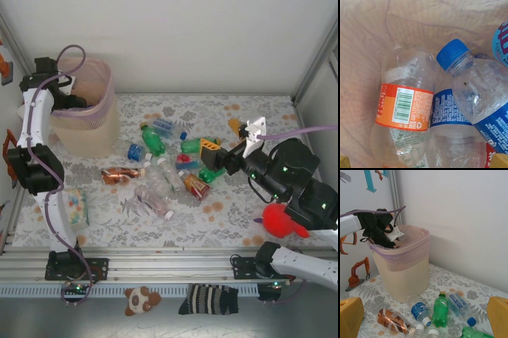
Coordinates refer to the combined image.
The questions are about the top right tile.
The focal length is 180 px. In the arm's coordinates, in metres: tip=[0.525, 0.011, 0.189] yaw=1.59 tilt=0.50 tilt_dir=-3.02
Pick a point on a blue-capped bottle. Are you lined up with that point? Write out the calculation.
Blue-capped bottle: pixel (490, 106)
Going straight down, the gripper lands at: (424, 136)
Offset right in the image: about 0.055 m
Offset up in the image: about 0.029 m
Image right, in the arm's axes = (cos(yaw), sin(yaw)) = (cos(1.59), sin(1.59)) = (-0.019, 1.000)
Image up, in the arm's axes = (-sin(yaw), cos(yaw)) = (-1.000, -0.019)
Move = offset right * image right + offset up * image up = 0.055 * (-0.019, 1.000) + 0.029 * (-1.000, -0.019) = (-0.030, 0.054) m
Target = tip + move = (0.525, 0.011) + (-0.030, 0.054) = (0.495, 0.065) m
Distance to move = sqrt((-0.030)^2 + 0.054^2) = 0.062 m
Lined up (within 0.02 m)? 0.062 >= 0.02, so no
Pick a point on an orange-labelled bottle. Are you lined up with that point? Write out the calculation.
Orange-labelled bottle: pixel (404, 111)
Going straight down, the gripper lands at: (424, 136)
Offset right in the image: about -0.019 m
Offset up in the image: about 0.025 m
Image right, in the arm's axes = (cos(yaw), sin(yaw)) = (cos(1.59), sin(1.59)) = (-0.019, 1.000)
Image up, in the arm's axes = (-sin(yaw), cos(yaw)) = (-1.000, -0.019)
Move = offset right * image right + offset up * image up = -0.019 * (-0.019, 1.000) + 0.025 * (-1.000, -0.019) = (-0.025, -0.019) m
Target = tip + move = (0.525, 0.011) + (-0.025, -0.019) = (0.500, -0.008) m
Distance to move = sqrt((-0.025)^2 + (-0.019)^2) = 0.031 m
Lined up (within 0.02 m)? 0.031 >= 0.02, so no
